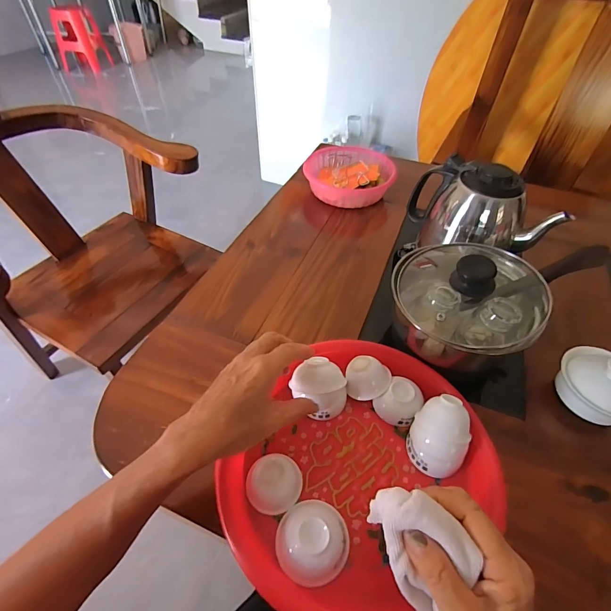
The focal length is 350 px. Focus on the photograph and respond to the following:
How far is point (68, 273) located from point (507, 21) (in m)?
1.521

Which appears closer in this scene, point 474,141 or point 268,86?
point 474,141

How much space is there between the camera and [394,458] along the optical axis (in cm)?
35.2

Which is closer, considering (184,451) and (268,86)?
(184,451)

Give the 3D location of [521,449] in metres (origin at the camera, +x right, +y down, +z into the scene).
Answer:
(0.227, 0.151, 0.368)

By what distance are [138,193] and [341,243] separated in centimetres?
79.8

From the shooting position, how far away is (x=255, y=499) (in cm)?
31.7

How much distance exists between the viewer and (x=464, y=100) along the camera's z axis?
1331 mm

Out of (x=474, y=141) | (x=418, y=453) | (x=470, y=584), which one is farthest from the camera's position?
(x=474, y=141)

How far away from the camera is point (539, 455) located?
1.187 ft

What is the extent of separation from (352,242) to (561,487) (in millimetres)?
404

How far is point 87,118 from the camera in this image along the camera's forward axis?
96.8 centimetres

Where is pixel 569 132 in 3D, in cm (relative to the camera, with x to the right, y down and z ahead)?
(85.8, -56.3, 114.2)

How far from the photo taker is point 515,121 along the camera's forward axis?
1.334 metres

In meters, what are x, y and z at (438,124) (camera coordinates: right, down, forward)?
(0.549, -0.745, 1.449)

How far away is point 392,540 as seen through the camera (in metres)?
0.235

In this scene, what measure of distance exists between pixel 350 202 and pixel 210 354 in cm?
37.6

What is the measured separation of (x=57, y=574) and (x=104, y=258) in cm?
100.2

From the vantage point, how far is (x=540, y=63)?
3.986ft

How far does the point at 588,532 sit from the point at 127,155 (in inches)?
47.23

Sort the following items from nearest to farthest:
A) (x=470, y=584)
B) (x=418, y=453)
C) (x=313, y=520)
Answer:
(x=470, y=584)
(x=313, y=520)
(x=418, y=453)

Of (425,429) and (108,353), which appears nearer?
(425,429)

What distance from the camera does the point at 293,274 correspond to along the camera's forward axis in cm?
52.9
